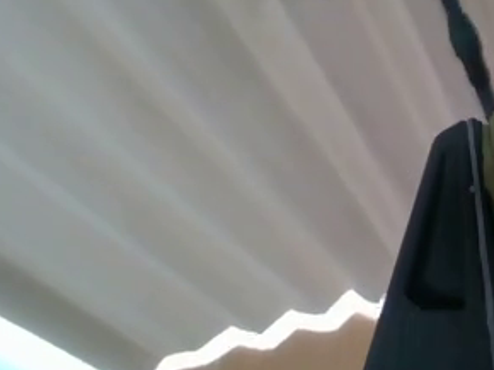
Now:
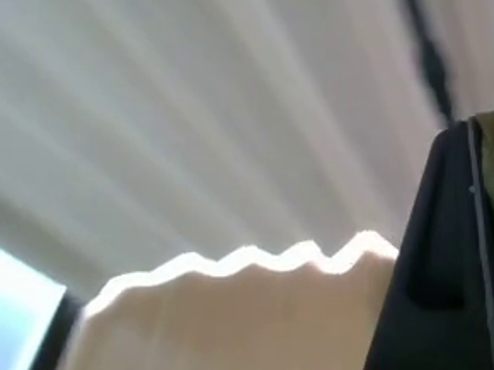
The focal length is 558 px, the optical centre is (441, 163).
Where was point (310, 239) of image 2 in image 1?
[354, 287]
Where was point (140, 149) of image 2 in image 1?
[182, 211]
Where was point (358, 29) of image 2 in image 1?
[380, 53]
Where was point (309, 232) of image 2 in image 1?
[352, 279]
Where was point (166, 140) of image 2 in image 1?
[206, 198]
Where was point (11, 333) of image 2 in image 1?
out of view
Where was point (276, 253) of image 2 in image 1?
[322, 311]
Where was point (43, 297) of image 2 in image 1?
out of view
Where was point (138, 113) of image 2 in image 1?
[179, 173]
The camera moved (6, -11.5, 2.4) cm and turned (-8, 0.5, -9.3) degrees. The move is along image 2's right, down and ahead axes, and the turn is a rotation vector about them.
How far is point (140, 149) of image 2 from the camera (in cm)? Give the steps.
Match in image 1: (182, 211)
Lens distortion: small
With the camera's turn undone = (182, 211) rotated by (8, -0.5, 9.3) degrees = (177, 90)
Shift in y = 90 − 149 = -59 px
Pixels from centre = 90 − 163 = -73 px
Depth = (focal length × move down − pixels from centre × move ahead) / shift = (558 × (-11.5) − (-73) × 2.4) / (-59) = (-6417 − (-175.2)) / (-59) = -6241.8 / (-59) = 105.8 cm
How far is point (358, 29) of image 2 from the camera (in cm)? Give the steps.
Match in image 1: (380, 53)
Lens distortion: small
With the camera's turn undone = (380, 53) rotated by (8, -0.5, 9.3) degrees = (398, -40)
Shift in y = -40 − 29 = -69 px
Pixels from centre = -40 − 163 = -203 px
Depth = (focal length × move down − pixels from centre × move ahead) / shift = (558 × (-11.5) − (-203) × 2.4) / (-69) = (-6417 − (-487.2)) / (-69) = -5929.8 / (-69) = 85.9 cm
